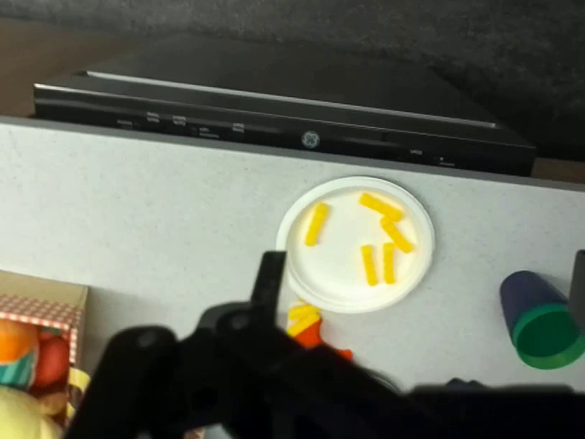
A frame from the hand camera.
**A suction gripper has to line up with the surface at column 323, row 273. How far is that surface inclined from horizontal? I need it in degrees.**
4

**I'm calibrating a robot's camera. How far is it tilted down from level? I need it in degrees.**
64

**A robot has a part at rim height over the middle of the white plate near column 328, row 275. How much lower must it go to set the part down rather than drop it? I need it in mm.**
10

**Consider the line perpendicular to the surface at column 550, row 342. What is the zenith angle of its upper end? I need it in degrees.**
8

